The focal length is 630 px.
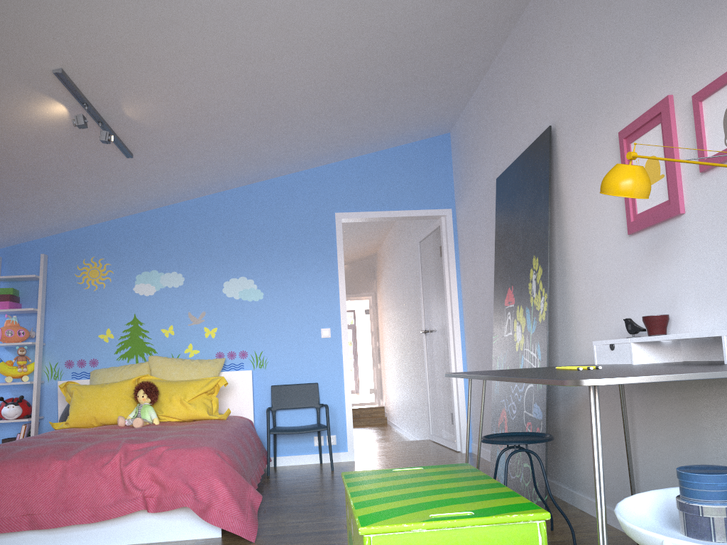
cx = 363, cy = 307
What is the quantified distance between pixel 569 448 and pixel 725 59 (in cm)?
206

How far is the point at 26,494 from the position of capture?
2.99m

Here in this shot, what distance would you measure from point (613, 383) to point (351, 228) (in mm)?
7502

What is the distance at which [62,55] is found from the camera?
9.27ft

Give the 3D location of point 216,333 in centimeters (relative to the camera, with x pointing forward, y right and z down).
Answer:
(529, -124, 22)

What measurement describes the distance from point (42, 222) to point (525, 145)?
364cm

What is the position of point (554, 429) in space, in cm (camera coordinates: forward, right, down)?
(355, 108, 69)

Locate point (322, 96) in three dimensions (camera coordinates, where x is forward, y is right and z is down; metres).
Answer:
(4.07, -0.26, -1.36)

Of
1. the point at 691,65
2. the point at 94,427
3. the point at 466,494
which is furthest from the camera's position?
the point at 94,427

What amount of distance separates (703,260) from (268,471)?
3530 mm

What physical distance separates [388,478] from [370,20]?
2.39 m

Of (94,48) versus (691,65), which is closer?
(691,65)

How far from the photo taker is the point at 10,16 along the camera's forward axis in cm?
247

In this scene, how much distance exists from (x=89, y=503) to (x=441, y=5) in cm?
310

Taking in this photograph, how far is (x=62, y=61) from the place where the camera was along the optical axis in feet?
9.41

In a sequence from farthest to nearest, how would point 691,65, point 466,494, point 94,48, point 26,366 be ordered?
point 26,366
point 94,48
point 691,65
point 466,494

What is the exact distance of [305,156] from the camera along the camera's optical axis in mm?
5138

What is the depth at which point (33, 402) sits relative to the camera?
4853 millimetres

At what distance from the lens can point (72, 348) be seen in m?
5.17

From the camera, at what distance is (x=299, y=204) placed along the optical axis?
545 cm

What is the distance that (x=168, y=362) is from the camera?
494 cm

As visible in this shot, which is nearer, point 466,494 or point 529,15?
point 466,494

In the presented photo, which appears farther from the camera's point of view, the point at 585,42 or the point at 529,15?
the point at 529,15
